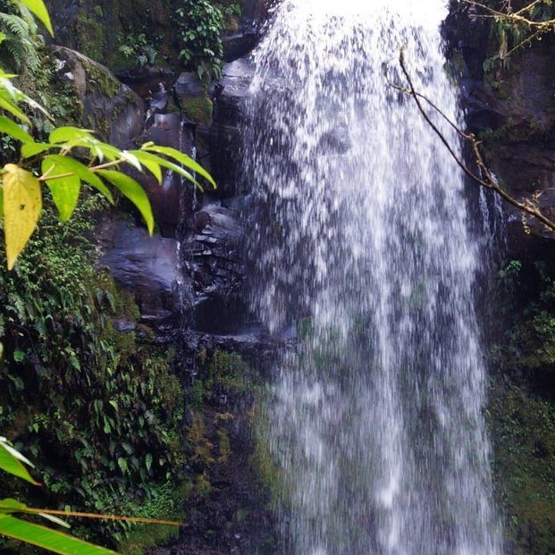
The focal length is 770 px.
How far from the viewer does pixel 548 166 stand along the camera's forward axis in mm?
9439

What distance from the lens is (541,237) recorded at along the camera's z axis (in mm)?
9280

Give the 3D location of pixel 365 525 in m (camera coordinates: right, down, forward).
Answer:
(0.94, 2.65, 8.01)

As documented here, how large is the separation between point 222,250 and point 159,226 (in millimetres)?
857

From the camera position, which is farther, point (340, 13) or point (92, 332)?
point (340, 13)

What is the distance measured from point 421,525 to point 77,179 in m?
7.76

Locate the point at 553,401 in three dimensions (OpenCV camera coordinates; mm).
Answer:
(3396, 1525, 9217)

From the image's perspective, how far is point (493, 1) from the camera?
33.6 ft

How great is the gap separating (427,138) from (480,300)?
2215 millimetres

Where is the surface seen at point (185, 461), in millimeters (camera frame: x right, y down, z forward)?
(-970, 1953, 8127)

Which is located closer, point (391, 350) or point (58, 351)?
point (58, 351)

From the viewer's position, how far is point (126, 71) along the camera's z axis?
10.0m

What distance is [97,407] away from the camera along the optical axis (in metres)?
7.64

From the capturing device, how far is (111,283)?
8.41 m

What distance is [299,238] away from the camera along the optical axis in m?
9.60

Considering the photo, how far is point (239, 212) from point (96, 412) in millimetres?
3275

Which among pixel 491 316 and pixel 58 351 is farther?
pixel 491 316

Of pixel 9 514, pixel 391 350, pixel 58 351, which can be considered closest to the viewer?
pixel 9 514

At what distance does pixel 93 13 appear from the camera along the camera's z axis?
996 centimetres

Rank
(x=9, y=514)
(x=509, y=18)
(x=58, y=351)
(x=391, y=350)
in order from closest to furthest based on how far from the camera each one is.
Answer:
1. (x=9, y=514)
2. (x=509, y=18)
3. (x=58, y=351)
4. (x=391, y=350)

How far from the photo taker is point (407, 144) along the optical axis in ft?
32.6

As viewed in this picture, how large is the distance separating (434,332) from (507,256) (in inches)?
52.7

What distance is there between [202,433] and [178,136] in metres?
3.58
